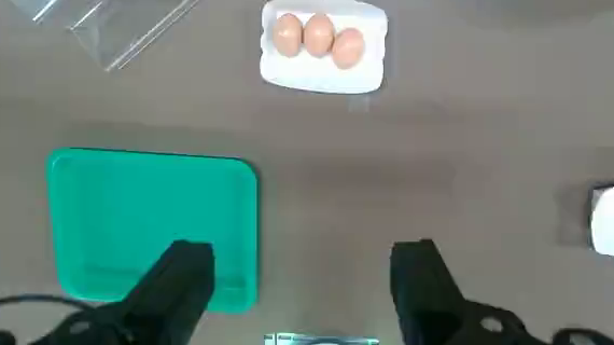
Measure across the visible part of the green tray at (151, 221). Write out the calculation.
True span: about 34.0 cm
Edges: (51, 222), (259, 237)
Apparent span = sqrt((259 - 51)^2 + (237 - 222)^2) = 209 px
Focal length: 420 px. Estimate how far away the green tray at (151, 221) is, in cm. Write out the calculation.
Distance = focal length * true span / apparent span = 420 * 34.0 / 209 = 68.3 cm
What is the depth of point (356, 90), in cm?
59.2
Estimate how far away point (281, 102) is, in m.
0.627
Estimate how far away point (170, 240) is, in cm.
67.8
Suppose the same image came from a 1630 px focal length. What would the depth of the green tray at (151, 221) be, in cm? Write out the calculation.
Distance = focal length * true span / apparent span = 1630 * 34.0 / 209 = 265.2 cm
